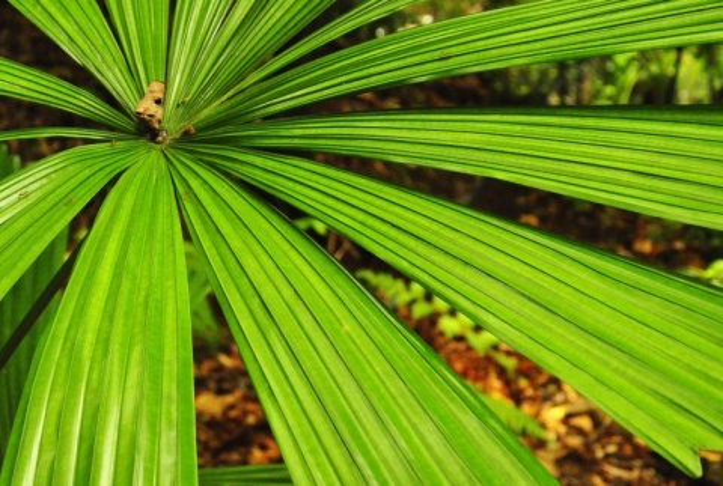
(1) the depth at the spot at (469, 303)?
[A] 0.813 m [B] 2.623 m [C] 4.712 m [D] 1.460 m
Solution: A
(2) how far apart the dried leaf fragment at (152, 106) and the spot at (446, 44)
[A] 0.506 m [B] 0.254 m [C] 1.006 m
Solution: B
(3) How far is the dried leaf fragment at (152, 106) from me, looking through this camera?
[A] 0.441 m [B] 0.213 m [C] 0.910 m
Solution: C
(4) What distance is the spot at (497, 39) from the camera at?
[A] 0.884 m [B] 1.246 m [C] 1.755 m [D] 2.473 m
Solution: A
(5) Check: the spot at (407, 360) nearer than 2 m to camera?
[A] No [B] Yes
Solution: B
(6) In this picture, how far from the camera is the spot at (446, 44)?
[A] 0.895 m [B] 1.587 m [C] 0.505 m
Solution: A
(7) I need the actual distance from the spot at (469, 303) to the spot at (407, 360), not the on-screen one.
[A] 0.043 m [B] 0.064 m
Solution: B
